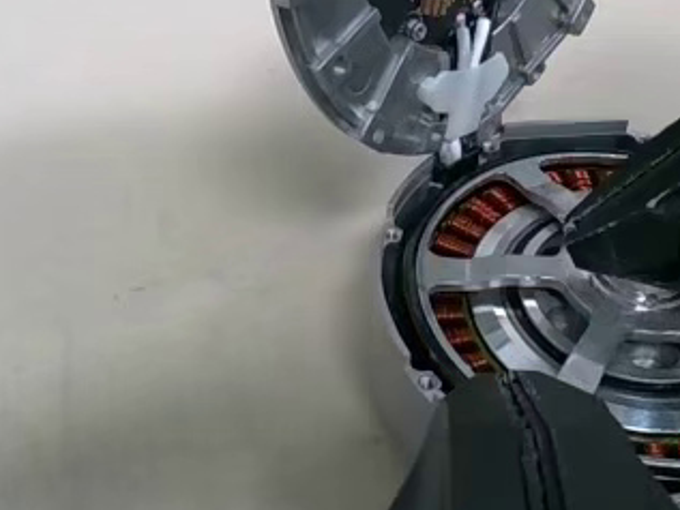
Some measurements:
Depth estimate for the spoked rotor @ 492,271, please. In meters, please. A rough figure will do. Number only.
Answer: 0.15
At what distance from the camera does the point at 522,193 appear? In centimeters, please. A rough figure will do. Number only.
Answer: 16
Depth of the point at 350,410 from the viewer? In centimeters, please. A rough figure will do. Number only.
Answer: 16
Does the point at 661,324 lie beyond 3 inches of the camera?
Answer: yes
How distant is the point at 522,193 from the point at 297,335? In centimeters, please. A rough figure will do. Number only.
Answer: 5
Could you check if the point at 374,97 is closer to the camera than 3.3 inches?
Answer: no
